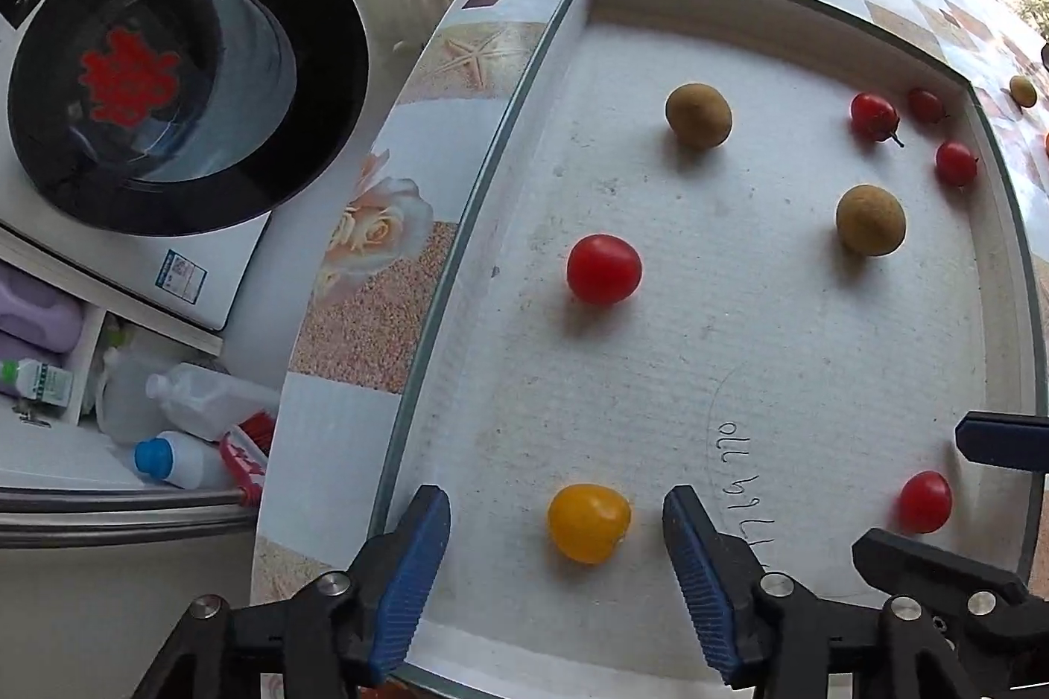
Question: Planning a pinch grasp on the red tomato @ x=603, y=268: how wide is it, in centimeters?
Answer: Just about 2.2cm.

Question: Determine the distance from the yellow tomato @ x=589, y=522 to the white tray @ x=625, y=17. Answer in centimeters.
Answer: It's about 22.5cm.

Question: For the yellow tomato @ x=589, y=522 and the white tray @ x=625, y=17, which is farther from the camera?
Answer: the white tray

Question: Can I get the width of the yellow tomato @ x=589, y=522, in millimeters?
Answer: 21mm wide.

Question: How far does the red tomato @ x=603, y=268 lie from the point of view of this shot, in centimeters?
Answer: I'd say 12.6cm.

